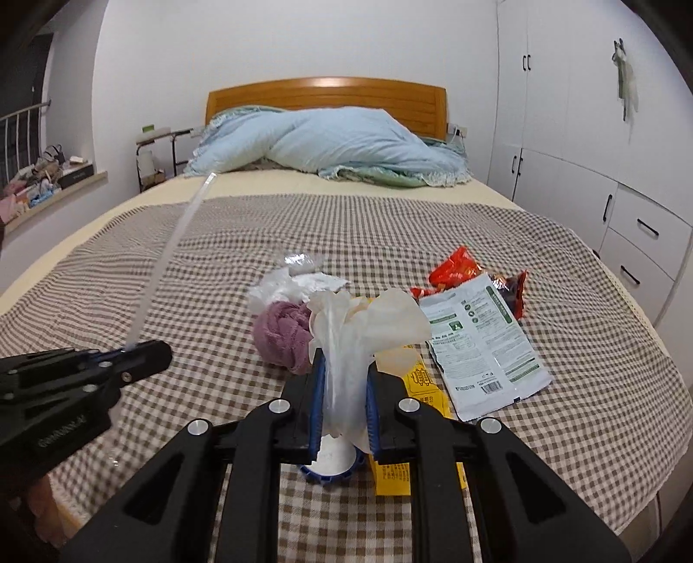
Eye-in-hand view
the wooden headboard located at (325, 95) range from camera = 148.3 centimeters
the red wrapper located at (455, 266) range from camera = 36.8 centimeters
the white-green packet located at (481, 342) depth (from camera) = 27.6 centimeters
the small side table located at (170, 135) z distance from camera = 137.0 centimeters
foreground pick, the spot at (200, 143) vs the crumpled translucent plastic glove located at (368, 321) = The crumpled translucent plastic glove located at (368, 321)
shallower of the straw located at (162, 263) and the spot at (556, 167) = The straw located at (162, 263)
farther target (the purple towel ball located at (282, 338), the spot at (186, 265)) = The spot at (186, 265)
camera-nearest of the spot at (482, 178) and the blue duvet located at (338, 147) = The blue duvet located at (338, 147)
